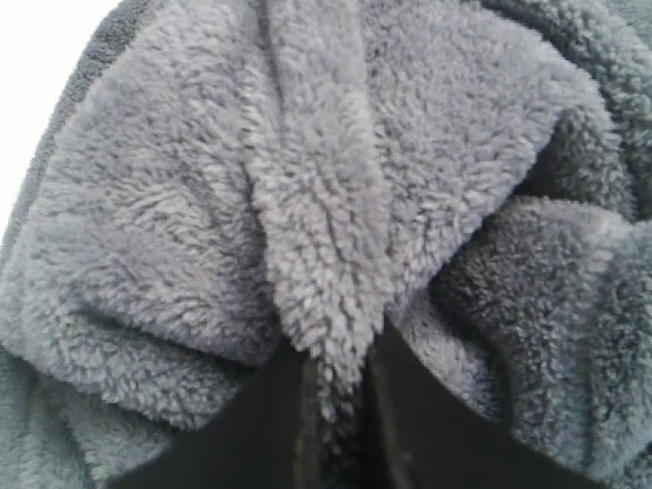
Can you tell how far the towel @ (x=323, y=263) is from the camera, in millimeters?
about 102 millimeters
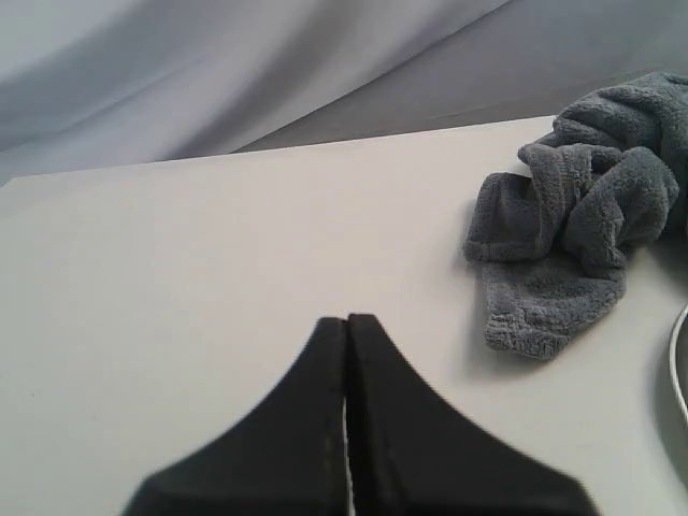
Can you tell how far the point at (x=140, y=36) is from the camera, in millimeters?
about 1005 millimeters
